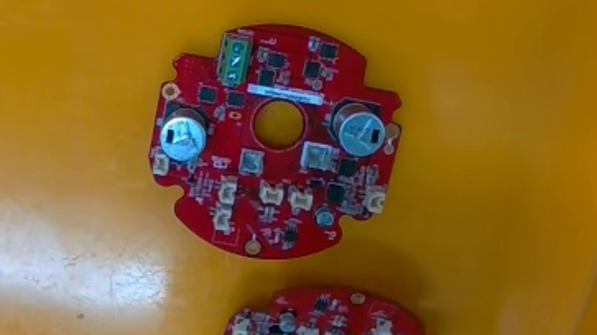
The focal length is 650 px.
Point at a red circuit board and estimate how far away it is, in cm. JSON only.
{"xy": [234, 192], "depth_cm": 24.6}
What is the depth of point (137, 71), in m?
0.246
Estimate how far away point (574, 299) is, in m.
0.273
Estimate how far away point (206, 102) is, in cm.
24.1
